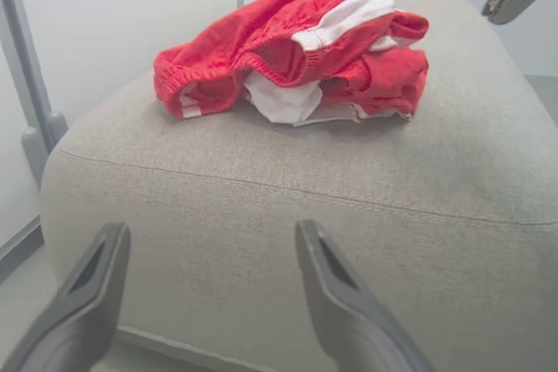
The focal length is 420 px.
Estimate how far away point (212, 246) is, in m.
0.387
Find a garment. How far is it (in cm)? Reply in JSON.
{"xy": [319, 39], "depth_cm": 33.9}
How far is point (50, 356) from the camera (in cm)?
7.0
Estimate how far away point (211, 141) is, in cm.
40.2
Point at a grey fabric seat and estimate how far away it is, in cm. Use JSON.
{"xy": [448, 199], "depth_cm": 32.7}
